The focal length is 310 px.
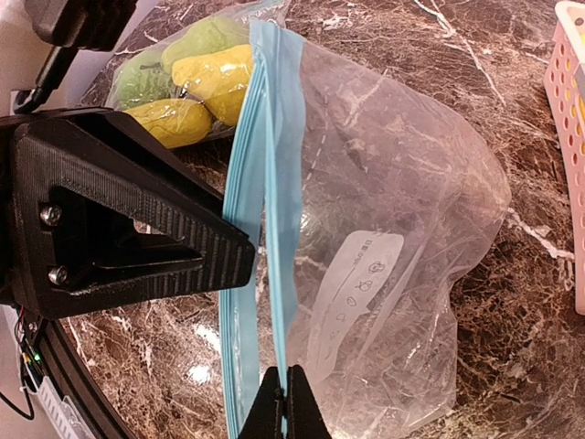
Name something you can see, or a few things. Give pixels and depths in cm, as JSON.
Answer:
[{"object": "bag", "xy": [384, 229], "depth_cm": 20.7}]

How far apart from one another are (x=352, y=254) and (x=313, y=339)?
0.064m

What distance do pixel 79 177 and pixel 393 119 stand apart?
0.721 ft

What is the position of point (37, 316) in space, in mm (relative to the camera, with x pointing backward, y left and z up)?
(-315, 328, -129)

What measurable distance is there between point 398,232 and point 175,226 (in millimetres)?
160

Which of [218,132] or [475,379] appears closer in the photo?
[475,379]

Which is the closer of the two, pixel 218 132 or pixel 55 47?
pixel 55 47

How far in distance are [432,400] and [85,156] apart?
0.722 feet

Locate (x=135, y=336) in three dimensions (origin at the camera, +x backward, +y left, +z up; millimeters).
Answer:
(-256, 138, -108)

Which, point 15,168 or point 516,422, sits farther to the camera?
point 516,422

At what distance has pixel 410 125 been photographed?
221 millimetres

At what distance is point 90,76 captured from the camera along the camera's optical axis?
45.8 cm

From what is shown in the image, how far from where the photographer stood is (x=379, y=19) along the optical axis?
266 mm

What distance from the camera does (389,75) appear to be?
0.794 feet

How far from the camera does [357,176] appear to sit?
224mm

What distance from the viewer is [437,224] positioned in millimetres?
194

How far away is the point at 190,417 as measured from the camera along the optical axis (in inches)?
8.46

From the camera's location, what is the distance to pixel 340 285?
206 millimetres
